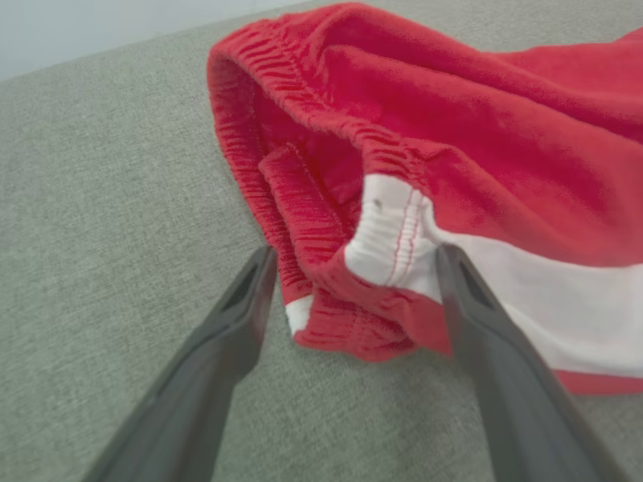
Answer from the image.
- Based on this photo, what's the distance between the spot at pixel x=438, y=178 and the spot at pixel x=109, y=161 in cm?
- 15.2 centimeters
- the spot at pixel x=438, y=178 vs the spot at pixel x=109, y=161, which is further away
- the spot at pixel x=109, y=161
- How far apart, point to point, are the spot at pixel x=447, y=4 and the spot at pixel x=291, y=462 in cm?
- 33.5 centimeters
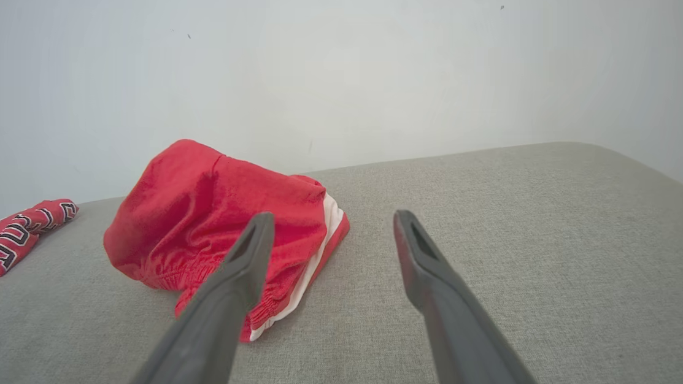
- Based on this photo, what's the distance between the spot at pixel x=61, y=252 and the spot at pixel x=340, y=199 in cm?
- 37.9 centimeters
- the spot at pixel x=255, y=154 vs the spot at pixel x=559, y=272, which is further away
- the spot at pixel x=255, y=154
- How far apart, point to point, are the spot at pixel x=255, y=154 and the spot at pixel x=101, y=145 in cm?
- 37.8 centimeters
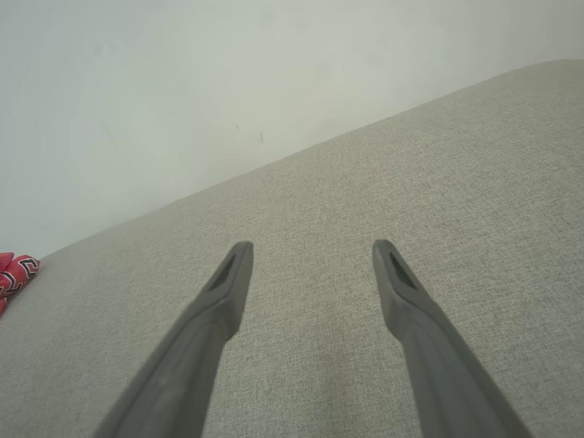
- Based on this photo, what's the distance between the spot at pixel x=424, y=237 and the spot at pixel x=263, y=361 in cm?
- 13.9 centimeters
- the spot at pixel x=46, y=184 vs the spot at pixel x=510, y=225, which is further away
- the spot at pixel x=46, y=184
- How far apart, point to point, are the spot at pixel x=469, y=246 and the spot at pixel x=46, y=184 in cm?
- 85.5 centimeters
